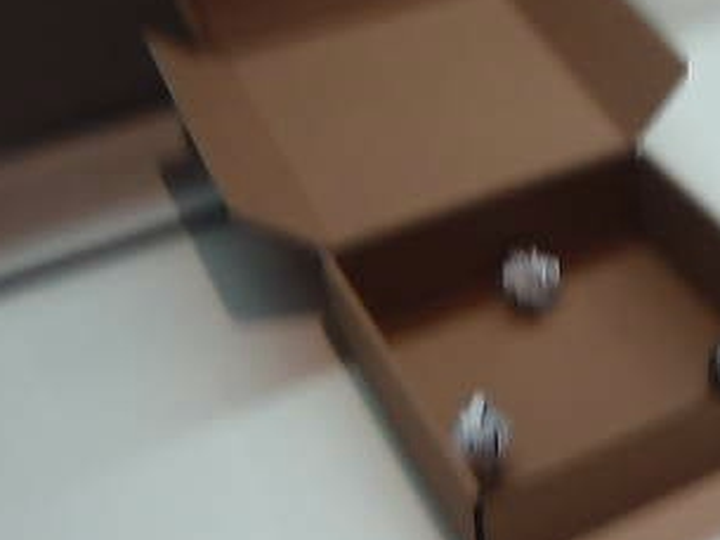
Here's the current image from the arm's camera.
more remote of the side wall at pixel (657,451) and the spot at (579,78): spot at (579,78)
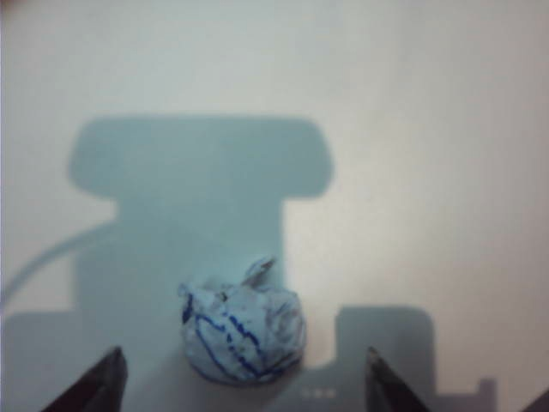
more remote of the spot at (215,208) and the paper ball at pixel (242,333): spot at (215,208)
